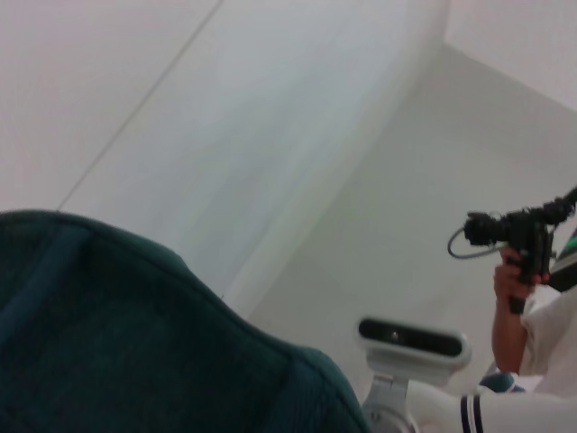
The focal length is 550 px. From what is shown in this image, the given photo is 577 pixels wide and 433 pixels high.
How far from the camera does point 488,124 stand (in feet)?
6.009

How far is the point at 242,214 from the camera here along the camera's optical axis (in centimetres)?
117.6

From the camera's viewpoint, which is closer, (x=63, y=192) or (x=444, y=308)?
(x=63, y=192)

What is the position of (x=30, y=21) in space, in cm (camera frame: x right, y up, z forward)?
(-22.2, 17.4, 48.8)

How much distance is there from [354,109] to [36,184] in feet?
3.222

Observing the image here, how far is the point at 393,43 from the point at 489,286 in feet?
2.621

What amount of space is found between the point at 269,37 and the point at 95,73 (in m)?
0.346

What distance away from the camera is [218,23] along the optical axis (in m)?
0.726

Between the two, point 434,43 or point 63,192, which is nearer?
point 63,192

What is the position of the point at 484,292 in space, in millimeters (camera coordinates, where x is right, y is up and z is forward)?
(618, -226, 1698)

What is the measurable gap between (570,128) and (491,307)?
65.1 cm

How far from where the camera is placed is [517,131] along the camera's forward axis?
5.969ft

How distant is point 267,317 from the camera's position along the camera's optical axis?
1.729 meters

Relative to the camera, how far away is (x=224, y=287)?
4.443 ft

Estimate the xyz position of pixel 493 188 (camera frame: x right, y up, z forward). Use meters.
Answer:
(0.675, 0.099, 1.775)

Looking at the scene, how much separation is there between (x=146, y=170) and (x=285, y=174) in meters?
0.535

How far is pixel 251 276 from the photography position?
59.33 inches

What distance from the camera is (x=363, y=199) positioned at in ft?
5.894

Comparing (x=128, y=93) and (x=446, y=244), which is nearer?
(x=128, y=93)

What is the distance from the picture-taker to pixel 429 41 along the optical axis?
1.710m

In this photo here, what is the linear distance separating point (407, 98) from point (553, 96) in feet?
1.576
